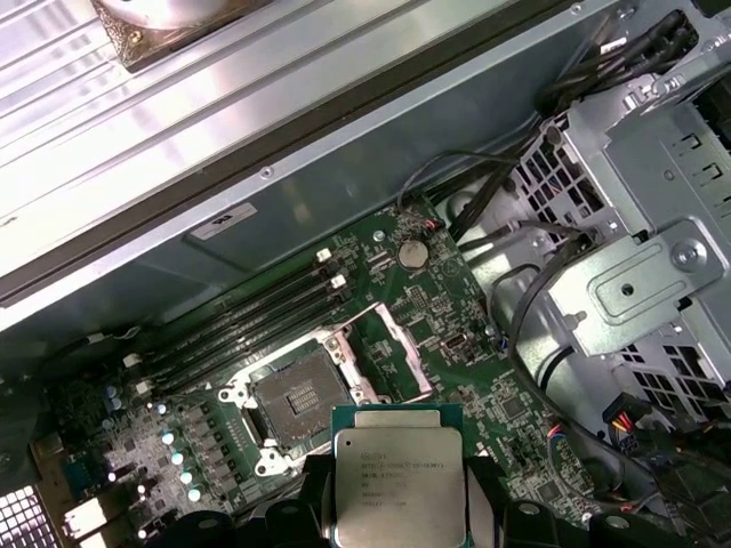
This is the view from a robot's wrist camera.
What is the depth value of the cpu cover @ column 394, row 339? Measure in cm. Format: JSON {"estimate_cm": 31.1}
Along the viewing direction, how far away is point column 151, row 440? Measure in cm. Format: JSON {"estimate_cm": 31.0}
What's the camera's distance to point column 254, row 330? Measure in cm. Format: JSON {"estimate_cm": 31.5}
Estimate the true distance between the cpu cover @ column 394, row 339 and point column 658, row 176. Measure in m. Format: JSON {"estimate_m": 0.181}
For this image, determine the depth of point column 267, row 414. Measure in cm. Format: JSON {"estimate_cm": 30.7}
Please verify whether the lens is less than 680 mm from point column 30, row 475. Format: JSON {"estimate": true}
